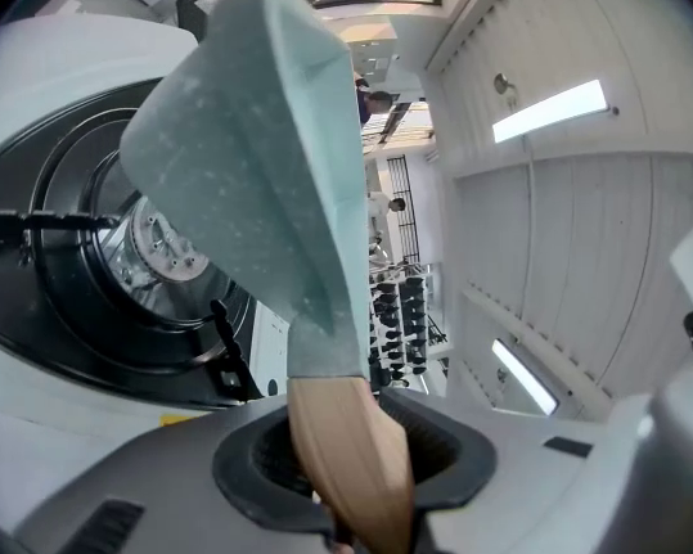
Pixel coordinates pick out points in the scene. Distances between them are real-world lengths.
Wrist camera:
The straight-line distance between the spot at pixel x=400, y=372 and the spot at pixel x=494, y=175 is 3.30 metres.
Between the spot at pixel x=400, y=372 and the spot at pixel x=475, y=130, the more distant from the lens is the spot at pixel x=400, y=372.
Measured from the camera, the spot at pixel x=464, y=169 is 2.57 metres away.
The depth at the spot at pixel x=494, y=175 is 2.05 metres.
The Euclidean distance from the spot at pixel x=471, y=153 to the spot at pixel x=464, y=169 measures 0.26 metres.
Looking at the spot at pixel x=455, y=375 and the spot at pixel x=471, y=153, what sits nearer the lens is the spot at pixel x=471, y=153.
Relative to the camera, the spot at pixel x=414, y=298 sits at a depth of 2.85 metres.
